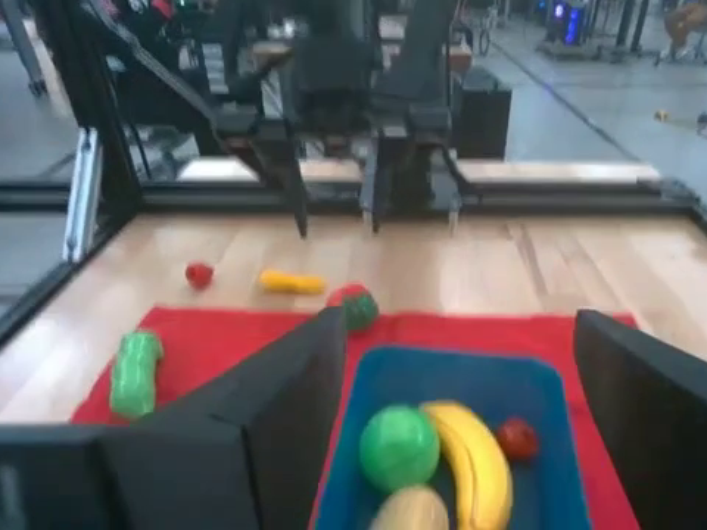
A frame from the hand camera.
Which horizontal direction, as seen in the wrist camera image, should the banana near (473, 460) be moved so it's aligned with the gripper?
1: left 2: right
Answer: 1
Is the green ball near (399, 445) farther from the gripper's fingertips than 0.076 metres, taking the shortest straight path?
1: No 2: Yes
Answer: 2
